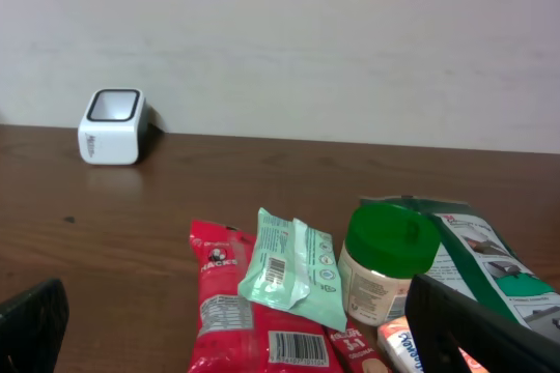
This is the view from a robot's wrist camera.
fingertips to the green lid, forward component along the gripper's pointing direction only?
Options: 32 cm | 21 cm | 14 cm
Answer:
14 cm
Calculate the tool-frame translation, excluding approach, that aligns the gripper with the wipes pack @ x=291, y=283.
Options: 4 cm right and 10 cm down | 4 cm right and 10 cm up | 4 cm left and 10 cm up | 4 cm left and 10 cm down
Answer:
4 cm right and 10 cm down
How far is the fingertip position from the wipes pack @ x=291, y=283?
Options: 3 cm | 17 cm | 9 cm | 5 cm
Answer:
17 cm
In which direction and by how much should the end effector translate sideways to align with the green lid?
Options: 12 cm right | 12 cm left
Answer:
12 cm right
